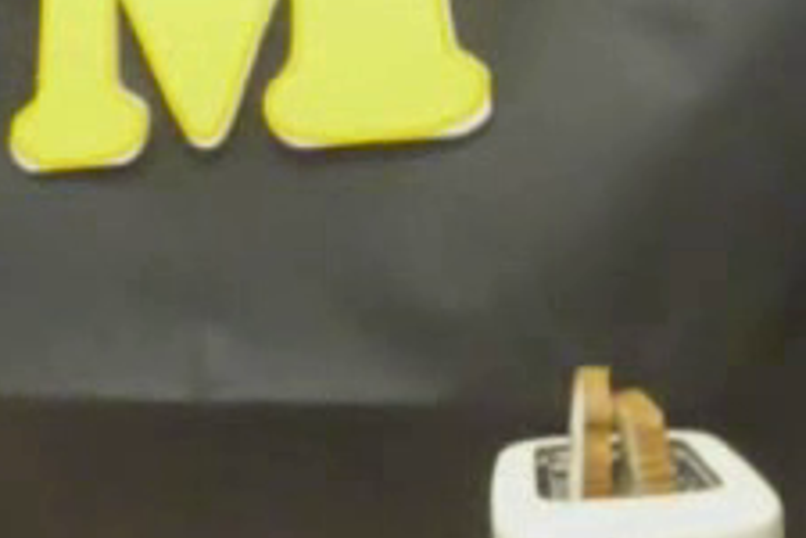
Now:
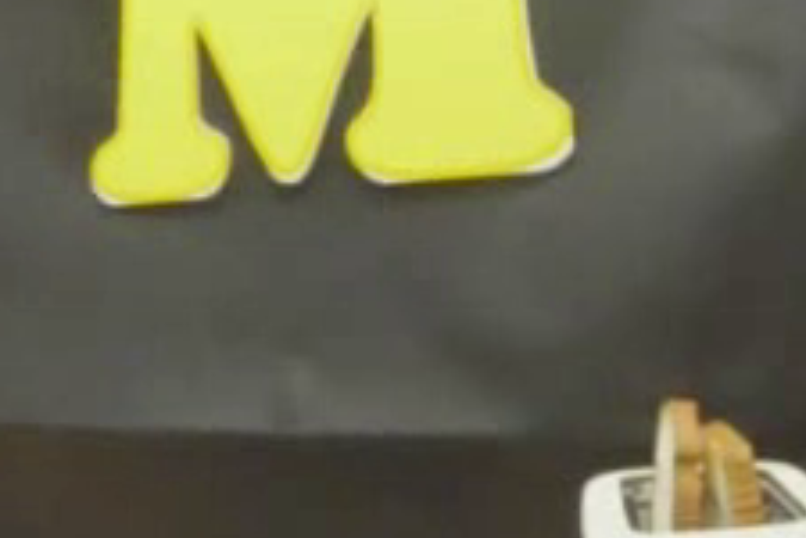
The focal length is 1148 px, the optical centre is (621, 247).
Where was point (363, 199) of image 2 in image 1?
[280, 164]
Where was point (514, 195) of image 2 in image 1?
[431, 160]
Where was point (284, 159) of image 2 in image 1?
[202, 124]
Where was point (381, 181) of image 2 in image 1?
[298, 145]
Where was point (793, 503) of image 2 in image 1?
[706, 472]
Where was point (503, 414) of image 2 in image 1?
[419, 382]
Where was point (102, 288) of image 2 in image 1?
[20, 256]
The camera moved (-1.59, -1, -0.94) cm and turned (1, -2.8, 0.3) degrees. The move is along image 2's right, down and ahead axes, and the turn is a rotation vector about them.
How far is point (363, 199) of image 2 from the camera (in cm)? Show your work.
Same point in image 1: (280, 164)
Lens distortion: too large to triangulate
Depth by eye ≈ 69.3 cm
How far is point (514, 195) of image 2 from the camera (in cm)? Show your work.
Same point in image 1: (431, 160)
Lens distortion: too large to triangulate
Depth by eye ≈ 67.6 cm
